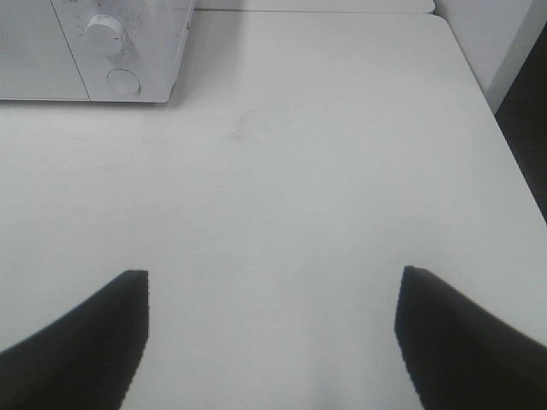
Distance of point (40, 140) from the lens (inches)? 19.3 inches
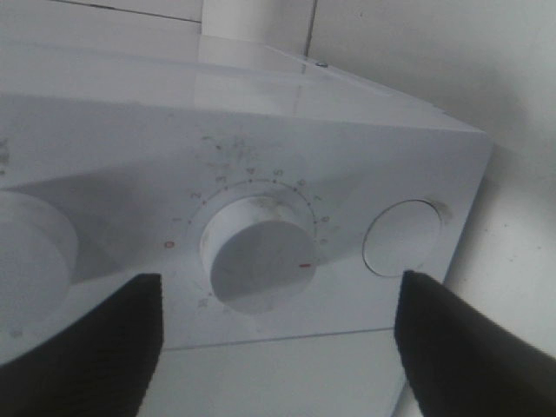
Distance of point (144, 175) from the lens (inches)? 5.4 inches
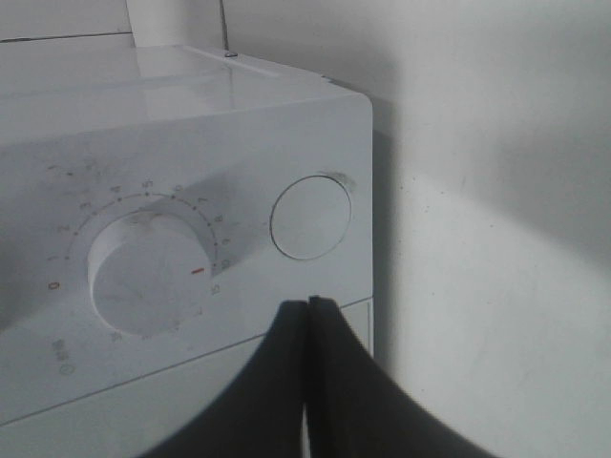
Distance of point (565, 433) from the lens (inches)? 6.0 inches
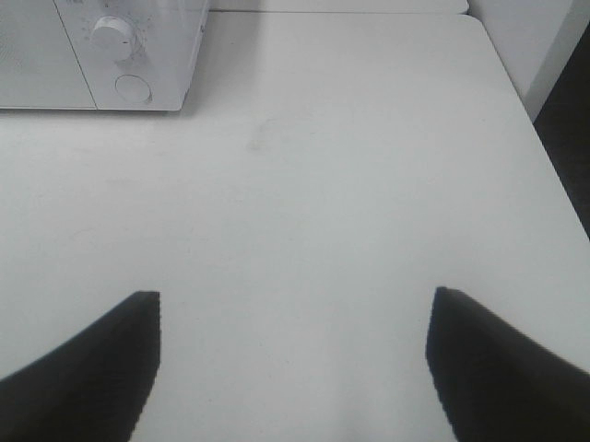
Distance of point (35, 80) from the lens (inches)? 19.1 inches
